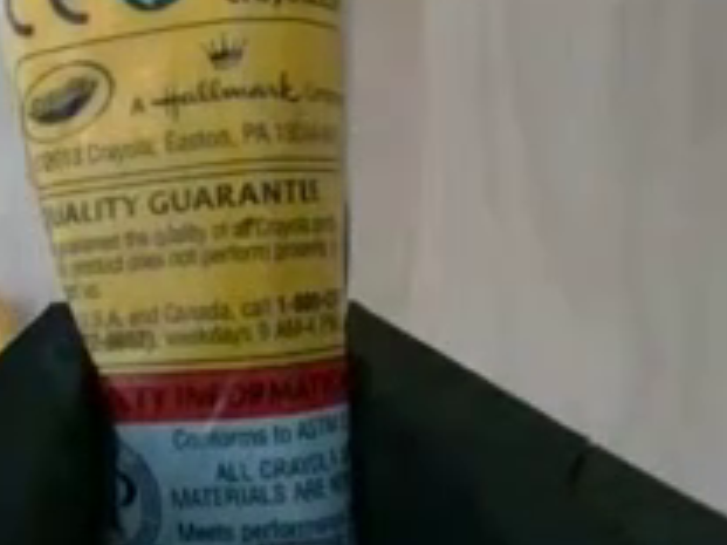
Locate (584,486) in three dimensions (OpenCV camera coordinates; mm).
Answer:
(13, 13, 75)

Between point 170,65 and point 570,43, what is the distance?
16.3cm

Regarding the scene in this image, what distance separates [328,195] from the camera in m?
0.09

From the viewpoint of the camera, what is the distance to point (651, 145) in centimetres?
22.2

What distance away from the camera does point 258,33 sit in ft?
0.28

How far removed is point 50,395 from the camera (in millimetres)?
82

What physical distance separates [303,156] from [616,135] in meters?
0.15

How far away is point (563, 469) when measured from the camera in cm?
7.7

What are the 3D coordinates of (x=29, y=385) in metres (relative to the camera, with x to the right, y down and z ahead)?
(-0.025, 0.009, 0.083)

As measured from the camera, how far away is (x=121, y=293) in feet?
0.28

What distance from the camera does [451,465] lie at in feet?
0.26

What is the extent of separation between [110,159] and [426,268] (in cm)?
16.2

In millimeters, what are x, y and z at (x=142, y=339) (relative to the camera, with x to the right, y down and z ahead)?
(-17, 5, 86)

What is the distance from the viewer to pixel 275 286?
0.09 metres

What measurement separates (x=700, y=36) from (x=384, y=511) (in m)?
0.15

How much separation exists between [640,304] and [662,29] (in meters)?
0.05

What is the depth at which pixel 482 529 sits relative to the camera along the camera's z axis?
0.245 ft
